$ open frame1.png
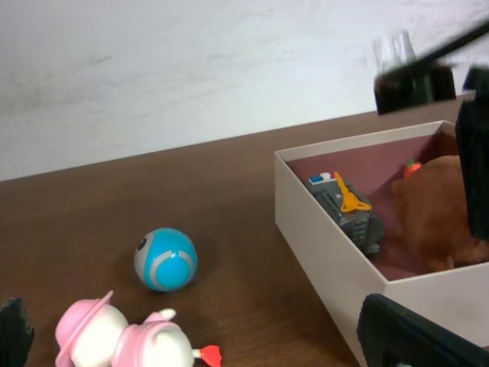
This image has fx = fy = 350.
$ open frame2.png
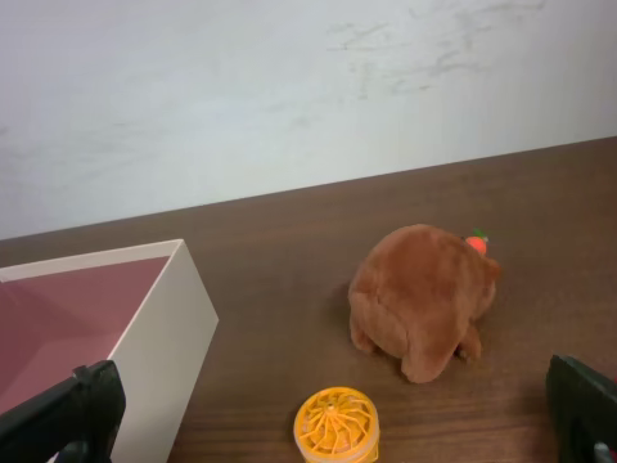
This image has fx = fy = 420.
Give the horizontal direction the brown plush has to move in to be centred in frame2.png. left
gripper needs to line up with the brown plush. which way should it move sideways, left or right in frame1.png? right
